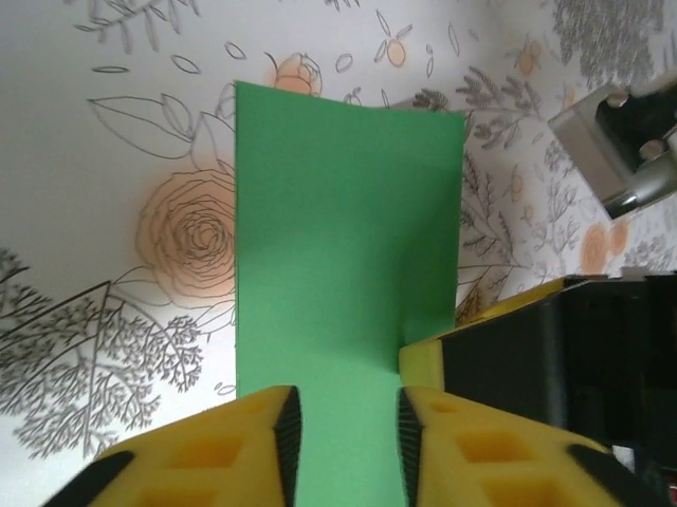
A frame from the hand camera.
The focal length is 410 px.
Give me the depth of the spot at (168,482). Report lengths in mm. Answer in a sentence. Relative to the camera, the spot at (168,482) sits at a depth of 58 mm.
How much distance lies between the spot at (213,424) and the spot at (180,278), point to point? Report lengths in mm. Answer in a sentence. Going straight from the spot at (213,424) to the spot at (180,278) covers 57 mm.
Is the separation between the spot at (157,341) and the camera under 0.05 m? no
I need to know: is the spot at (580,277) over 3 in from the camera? yes
